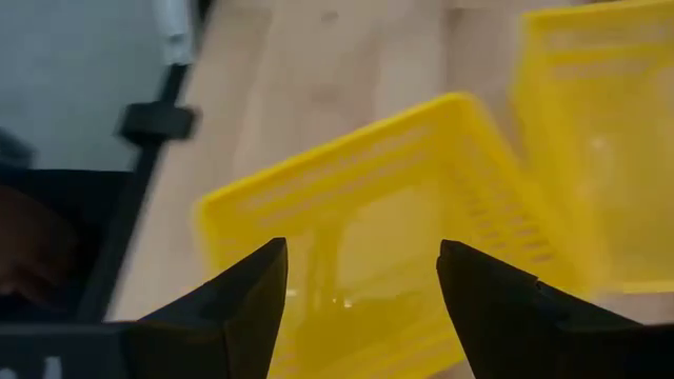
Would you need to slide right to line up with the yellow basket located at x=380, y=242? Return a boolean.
true
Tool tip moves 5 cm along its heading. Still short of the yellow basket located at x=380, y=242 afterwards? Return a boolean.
true
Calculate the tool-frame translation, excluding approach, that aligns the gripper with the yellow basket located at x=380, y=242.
right 1.7 cm / down 4.6 cm
